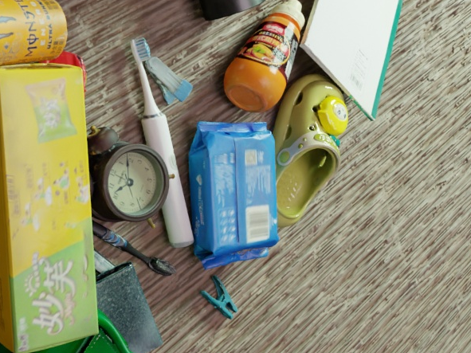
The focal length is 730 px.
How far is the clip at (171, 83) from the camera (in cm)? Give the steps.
Edge pixels: (152, 56), (182, 101)
Physical size parallel to the image plane ≈ 5.7 cm
Size in the image = √((182 − 152)² + (101 − 56)²) = 54 px
Depth = focal length × physical size / size in the image = 730 × 5.7 / 54 = 77.1 cm
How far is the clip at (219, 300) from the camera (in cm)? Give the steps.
Edge pixels: (201, 290), (231, 318)
Physical size parallel to the image plane ≈ 4.6 cm
Size in the image = √((231 − 201)² + (318 − 290)²) = 41 px
Depth = focal length × physical size / size in the image = 730 × 4.6 / 41 = 81.9 cm
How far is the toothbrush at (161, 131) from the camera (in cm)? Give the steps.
Edge pixels: (135, 39), (183, 247)
Physical size parallel to the image plane ≈ 22.0 cm
Size in the image = √((183 − 135)² + (247 − 39)²) = 213 px
Depth = focal length × physical size / size in the image = 730 × 22.0 / 213 = 75.4 cm
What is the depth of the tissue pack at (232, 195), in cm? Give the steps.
Edge pixels: (230, 122), (235, 261)
Physical size parallel to the image plane ≈ 15.1 cm
Size in the image = √((235 − 230)² + (261 − 122)²) = 139 px
Depth = focal length × physical size / size in the image = 730 × 15.1 / 139 = 79.3 cm
